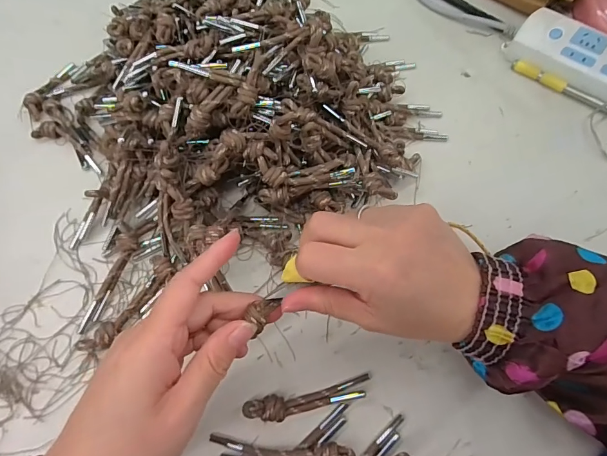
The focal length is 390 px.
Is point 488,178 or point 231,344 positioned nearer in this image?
point 231,344

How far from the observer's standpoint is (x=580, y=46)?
372 millimetres

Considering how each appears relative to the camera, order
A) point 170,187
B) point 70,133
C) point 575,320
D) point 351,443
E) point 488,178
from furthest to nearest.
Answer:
point 70,133, point 488,178, point 170,187, point 351,443, point 575,320

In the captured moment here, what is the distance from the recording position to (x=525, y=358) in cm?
21.4

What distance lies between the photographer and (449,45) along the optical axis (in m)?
0.415

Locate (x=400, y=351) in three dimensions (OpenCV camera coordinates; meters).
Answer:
(0.074, 0.090, 0.296)

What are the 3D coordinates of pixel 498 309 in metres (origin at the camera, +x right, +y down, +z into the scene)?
(0.110, 0.045, 0.214)

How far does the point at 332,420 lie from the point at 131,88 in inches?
12.59

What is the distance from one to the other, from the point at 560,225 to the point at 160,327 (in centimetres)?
32.0

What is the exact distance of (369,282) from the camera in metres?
0.202

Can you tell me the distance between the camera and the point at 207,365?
216 mm

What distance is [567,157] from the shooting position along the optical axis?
1.141 ft

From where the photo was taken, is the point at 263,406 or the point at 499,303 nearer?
the point at 499,303

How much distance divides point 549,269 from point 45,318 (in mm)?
361

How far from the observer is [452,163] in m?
0.357

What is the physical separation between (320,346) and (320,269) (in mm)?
112

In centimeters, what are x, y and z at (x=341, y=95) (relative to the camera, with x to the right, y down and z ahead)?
(3.4, -11.6, 32.4)

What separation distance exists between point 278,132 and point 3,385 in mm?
264

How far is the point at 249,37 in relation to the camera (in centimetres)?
33.2

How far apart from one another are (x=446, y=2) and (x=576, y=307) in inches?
16.19

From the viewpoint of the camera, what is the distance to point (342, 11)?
1.499 ft

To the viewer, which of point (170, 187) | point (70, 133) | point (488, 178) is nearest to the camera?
point (170, 187)

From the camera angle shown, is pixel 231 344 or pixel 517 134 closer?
pixel 231 344
